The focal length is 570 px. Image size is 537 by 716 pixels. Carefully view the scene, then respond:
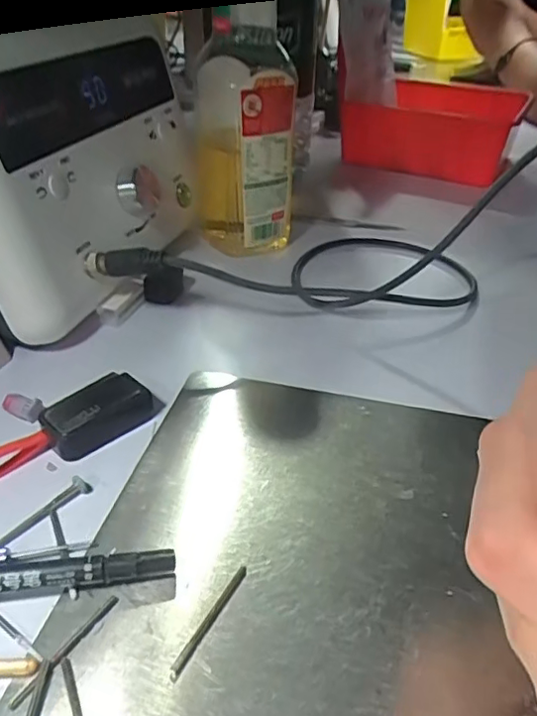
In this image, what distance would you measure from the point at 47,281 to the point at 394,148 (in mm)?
461

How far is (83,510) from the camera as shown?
238 millimetres

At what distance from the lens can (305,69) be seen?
1.678 feet

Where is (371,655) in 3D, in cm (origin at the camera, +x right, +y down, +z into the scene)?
(3.4, 9.9, 19.0)

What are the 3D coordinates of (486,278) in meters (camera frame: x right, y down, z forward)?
(0.157, -0.057, 0.410)

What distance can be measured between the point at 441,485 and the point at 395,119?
451 millimetres

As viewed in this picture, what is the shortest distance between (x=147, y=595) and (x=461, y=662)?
0.362 ft

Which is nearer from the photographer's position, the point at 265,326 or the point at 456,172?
the point at 265,326

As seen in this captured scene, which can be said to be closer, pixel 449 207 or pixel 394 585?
pixel 394 585

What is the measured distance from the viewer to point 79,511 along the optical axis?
0.238m

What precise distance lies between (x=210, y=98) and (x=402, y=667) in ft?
1.178

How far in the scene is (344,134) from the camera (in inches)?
25.23

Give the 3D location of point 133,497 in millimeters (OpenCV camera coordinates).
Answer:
(-58, 60, 244)

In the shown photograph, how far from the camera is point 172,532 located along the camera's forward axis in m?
0.230

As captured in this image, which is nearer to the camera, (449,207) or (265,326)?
(265,326)

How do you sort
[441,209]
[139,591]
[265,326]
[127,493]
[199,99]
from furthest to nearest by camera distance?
1. [441,209]
2. [199,99]
3. [265,326]
4. [127,493]
5. [139,591]

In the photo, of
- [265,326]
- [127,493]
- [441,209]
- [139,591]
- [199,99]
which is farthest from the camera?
[441,209]

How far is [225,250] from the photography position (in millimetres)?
434

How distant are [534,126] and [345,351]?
0.604m

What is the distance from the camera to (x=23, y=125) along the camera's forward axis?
28.6 cm

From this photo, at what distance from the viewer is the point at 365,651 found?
19.1 cm

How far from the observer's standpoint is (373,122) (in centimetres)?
59.2

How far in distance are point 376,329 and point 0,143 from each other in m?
0.228
